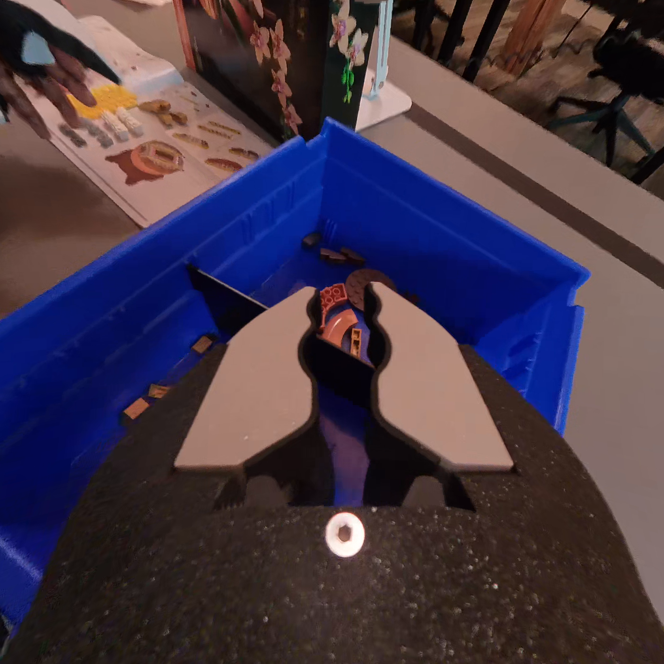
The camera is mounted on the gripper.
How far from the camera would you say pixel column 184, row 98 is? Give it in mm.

387 millimetres

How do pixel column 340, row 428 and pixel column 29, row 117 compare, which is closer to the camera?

pixel column 340, row 428

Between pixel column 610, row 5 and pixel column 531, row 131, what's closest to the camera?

pixel column 531, row 131

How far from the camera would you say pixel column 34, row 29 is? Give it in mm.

225 millimetres

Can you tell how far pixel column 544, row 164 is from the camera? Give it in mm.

432 millimetres

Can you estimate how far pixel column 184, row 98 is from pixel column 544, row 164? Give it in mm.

494 millimetres

